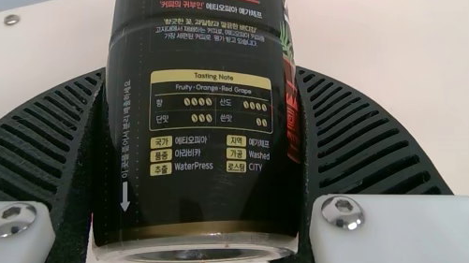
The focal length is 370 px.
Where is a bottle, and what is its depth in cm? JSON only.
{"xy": [197, 168], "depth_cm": 8.4}
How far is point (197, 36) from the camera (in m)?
0.095
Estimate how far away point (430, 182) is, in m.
0.074
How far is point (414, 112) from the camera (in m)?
0.289
